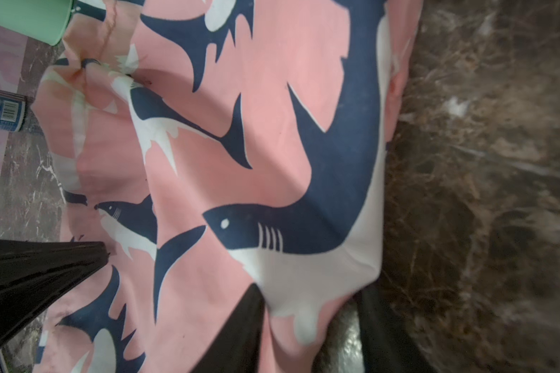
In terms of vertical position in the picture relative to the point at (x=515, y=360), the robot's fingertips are further up.
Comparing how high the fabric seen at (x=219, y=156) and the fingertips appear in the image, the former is higher.
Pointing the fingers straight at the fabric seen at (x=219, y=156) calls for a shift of 4.7 centimeters to the left and 3.5 centimeters up.
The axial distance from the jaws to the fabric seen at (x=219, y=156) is 4.9 centimeters.
